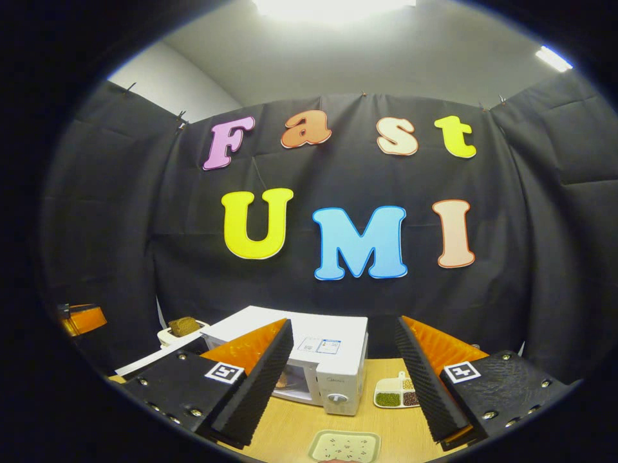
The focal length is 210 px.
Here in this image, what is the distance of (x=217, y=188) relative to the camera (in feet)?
2.819

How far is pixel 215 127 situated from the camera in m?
0.917

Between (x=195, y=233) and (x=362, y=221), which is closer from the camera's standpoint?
(x=362, y=221)

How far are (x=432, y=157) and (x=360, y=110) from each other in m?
0.413

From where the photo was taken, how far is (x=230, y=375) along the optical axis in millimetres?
65

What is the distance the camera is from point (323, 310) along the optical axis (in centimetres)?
71.3

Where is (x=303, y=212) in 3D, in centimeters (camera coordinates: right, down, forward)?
(-2.1, -8.0, 76.7)

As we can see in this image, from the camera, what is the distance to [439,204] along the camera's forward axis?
647 mm

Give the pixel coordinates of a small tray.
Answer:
(345, 446)

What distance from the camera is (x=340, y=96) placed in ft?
2.677

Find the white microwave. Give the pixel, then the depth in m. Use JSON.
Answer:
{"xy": [324, 360], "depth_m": 0.326}

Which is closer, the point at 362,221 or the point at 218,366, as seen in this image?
the point at 218,366

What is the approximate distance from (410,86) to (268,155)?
1.933 metres

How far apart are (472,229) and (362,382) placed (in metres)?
0.710

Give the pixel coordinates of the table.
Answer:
[292,424]

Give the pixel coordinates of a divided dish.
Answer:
[396,393]

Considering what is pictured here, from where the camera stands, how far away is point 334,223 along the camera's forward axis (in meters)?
0.736

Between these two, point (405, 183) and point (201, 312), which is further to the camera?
point (201, 312)

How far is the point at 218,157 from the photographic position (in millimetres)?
877

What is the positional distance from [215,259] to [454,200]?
3.311 ft

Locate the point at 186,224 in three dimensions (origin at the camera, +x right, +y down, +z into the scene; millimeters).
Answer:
(-604, -43, 878)
